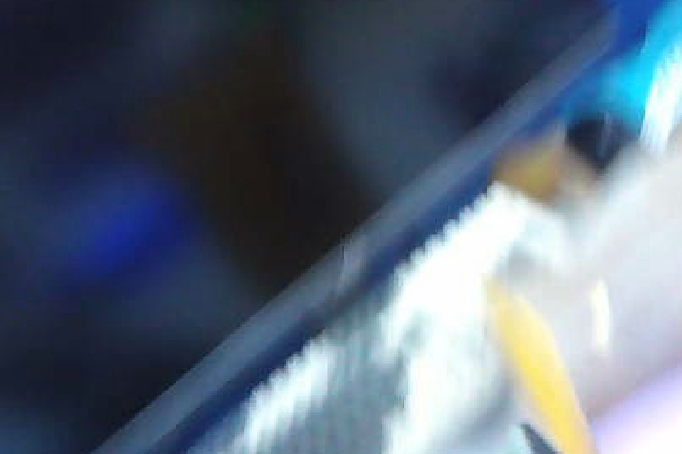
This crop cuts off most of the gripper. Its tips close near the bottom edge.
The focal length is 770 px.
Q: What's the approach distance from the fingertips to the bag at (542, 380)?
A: ~0.160 m
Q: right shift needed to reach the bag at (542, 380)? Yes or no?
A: yes
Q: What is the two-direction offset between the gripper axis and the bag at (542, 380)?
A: right: 0.112 m, down: 0.162 m
